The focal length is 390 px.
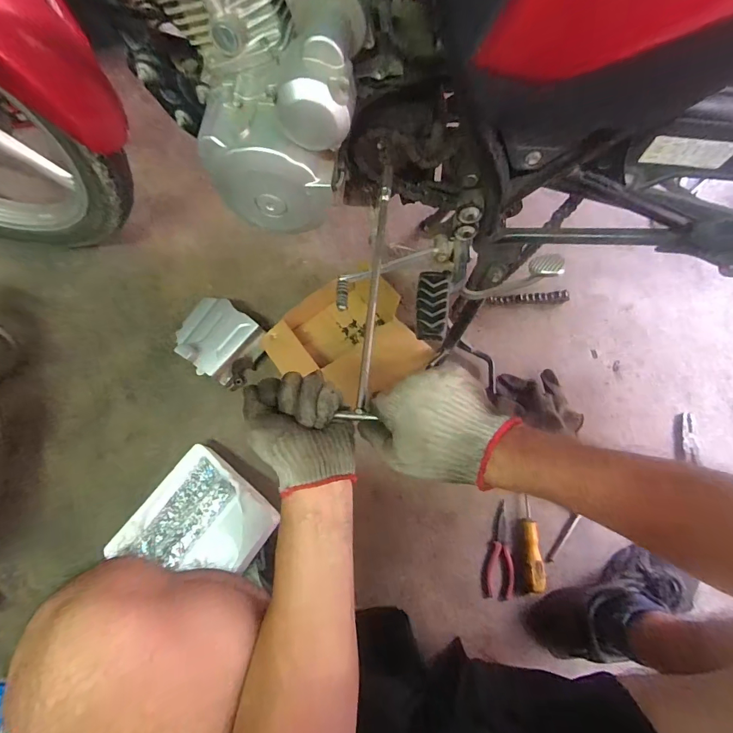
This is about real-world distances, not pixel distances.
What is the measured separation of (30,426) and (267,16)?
31.81 inches

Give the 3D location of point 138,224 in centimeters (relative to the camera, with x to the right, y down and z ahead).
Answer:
(-51.5, -32.2, 89.3)

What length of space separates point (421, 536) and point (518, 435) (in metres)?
0.476

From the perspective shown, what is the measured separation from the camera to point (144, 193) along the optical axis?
0.927m

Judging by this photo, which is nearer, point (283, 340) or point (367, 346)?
point (367, 346)

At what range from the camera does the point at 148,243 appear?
87.3 cm

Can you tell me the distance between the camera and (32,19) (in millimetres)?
485

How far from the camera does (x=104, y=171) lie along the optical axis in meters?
0.618

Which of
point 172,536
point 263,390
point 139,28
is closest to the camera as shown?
point 263,390

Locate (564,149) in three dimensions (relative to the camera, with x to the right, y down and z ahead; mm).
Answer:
(193, -211, 384)

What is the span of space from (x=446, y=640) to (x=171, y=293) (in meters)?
0.837

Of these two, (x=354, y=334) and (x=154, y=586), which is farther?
(x=354, y=334)

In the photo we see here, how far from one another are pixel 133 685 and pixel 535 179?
554mm

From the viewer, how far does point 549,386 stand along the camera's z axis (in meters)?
0.768

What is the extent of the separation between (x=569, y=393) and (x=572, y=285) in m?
0.241

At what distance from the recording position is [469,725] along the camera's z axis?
418 mm

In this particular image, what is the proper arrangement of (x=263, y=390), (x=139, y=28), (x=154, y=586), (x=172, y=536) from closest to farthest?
1. (x=154, y=586)
2. (x=263, y=390)
3. (x=139, y=28)
4. (x=172, y=536)

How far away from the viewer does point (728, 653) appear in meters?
0.415

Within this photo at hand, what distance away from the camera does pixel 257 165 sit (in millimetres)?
408

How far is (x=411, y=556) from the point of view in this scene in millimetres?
692

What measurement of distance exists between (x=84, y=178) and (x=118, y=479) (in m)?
0.524

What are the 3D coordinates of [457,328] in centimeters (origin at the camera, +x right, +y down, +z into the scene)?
(14.8, -6.2, 64.6)

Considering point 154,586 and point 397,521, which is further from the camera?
point 397,521
